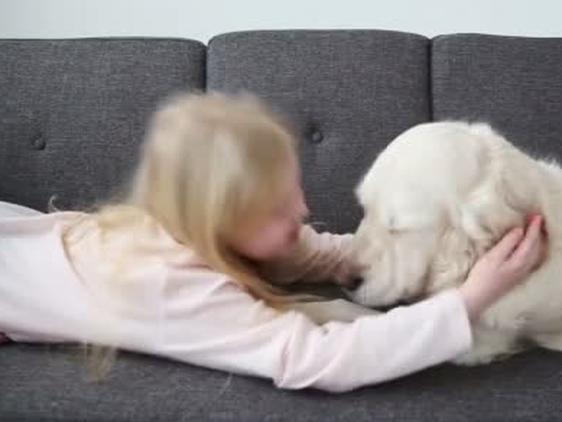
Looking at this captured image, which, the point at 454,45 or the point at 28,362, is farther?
the point at 454,45

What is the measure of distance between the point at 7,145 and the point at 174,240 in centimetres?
109

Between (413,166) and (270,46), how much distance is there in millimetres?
981

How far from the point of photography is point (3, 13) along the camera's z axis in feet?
9.26

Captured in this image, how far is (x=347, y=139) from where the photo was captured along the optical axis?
1.96 meters

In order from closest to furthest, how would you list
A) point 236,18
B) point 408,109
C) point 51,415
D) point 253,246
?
point 51,415 < point 253,246 < point 408,109 < point 236,18

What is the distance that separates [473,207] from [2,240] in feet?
3.47

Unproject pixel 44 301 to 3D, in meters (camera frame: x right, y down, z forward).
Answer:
(-0.49, 0.19, 1.24)

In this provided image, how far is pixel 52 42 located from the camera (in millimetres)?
2079

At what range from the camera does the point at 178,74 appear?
2.06 metres

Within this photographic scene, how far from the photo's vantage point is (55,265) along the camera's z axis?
1.27m

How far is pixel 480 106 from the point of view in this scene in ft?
6.45

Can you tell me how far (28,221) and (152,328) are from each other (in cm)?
46

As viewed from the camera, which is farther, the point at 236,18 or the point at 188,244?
the point at 236,18

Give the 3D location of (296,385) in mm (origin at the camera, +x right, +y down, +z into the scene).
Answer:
(30, 325, 1083)

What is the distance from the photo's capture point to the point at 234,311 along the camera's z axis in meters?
1.13

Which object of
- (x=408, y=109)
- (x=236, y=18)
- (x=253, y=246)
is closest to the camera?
(x=253, y=246)

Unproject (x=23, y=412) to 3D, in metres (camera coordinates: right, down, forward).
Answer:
(-0.46, 0.36, 1.07)

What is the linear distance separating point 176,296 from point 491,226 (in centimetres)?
66

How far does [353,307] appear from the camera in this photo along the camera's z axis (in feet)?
4.46

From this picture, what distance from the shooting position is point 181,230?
3.95 ft

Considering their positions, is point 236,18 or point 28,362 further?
point 236,18

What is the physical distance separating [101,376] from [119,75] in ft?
3.90
